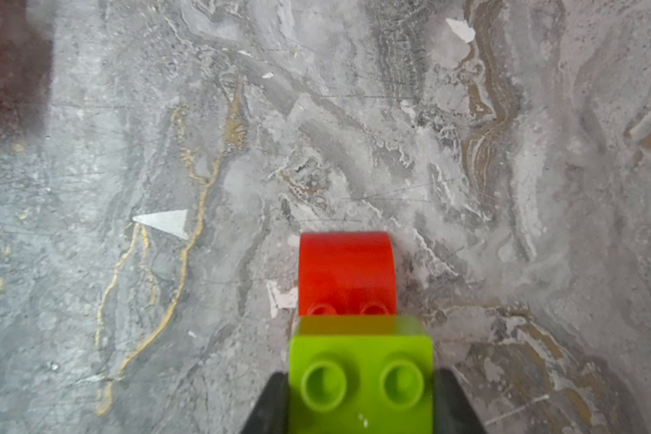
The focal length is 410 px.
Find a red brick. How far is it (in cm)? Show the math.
Position in the image: (345, 270)
Endpoints: (298, 274), (396, 273)
Size in pixels = sqrt((396 - 298)^2 + (274 - 273)^2) = 98 px
Real size ≈ 3.1 cm
Depth = focal length * real size / size in pixels = 410 * 3.1 / 98 = 13.0 cm
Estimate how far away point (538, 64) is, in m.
0.169
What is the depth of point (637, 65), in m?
0.173
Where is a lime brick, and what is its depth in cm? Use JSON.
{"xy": [361, 409], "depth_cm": 8.7}
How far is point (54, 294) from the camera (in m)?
0.142
